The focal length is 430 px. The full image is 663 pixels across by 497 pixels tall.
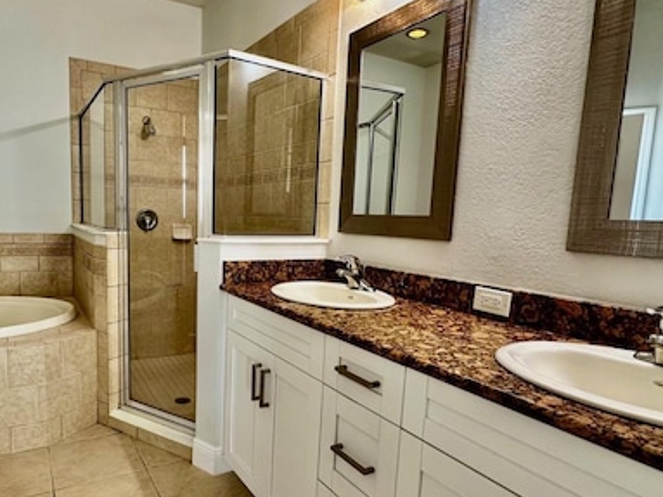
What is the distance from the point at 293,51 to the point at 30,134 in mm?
1807

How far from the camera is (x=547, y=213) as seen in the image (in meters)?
1.29

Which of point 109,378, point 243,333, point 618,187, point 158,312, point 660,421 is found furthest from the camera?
point 158,312

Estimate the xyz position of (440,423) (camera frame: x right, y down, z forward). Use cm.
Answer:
(20, 35, 88)

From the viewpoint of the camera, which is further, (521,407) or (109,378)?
(109,378)

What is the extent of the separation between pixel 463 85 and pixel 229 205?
3.45ft

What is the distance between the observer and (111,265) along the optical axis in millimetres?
2027

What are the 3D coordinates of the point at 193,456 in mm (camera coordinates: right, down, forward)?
(-646, 960, 1838)

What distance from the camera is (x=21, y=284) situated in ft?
8.32

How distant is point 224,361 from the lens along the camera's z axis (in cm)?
173

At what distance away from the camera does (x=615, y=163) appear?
1.17 m

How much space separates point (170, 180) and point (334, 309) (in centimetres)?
165

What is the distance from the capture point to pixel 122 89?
224cm

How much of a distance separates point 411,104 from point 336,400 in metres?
1.09

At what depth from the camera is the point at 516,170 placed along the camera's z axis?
1.36 m

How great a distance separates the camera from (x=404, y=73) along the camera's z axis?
1701 millimetres

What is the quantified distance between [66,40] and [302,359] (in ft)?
9.04

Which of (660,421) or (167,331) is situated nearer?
(660,421)

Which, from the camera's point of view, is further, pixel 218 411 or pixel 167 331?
pixel 167 331

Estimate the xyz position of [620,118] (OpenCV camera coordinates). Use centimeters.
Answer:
(65, -29, 117)

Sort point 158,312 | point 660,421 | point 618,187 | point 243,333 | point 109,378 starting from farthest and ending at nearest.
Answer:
point 158,312
point 109,378
point 243,333
point 618,187
point 660,421

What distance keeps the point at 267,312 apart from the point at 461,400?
757 mm

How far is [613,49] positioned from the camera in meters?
1.18
